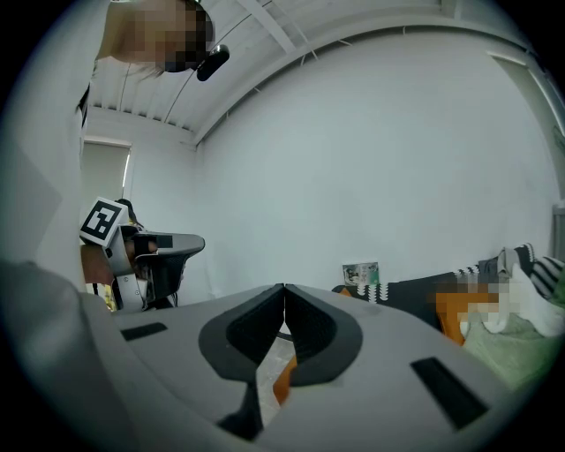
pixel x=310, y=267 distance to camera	91 cm
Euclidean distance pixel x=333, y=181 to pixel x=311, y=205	22 cm
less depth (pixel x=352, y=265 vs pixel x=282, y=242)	pixel x=352, y=265
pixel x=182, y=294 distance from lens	137 cm
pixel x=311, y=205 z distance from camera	91 cm
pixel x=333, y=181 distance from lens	82 cm
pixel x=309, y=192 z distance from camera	91 cm
